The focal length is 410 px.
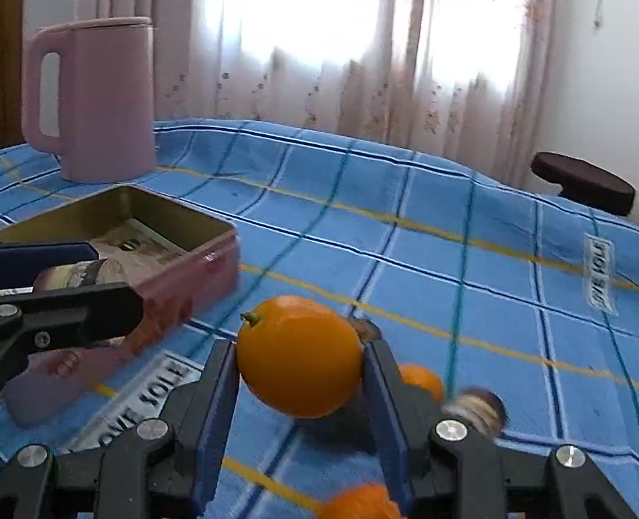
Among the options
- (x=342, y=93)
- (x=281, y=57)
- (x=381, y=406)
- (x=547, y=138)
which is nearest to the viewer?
(x=381, y=406)

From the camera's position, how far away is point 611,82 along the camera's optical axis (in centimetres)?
177.8

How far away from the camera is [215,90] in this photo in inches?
43.54

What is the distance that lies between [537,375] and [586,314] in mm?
123

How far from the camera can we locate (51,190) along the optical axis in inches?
16.85

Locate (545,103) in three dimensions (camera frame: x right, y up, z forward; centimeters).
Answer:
(141.9, 94.7, 213.7)

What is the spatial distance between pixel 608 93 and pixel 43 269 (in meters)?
2.656

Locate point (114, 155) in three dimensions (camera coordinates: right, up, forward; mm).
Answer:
(-260, 131, 465)

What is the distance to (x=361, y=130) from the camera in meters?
1.487

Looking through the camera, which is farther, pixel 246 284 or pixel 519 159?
pixel 519 159

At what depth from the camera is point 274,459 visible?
183mm

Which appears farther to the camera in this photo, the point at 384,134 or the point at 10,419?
the point at 384,134

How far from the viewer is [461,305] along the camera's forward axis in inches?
12.47

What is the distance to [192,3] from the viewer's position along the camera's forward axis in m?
0.925

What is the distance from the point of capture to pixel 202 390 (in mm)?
93

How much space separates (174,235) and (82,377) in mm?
169

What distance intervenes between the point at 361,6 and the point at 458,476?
4.983 ft

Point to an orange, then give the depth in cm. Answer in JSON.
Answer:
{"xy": [298, 355], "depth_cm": 10.9}
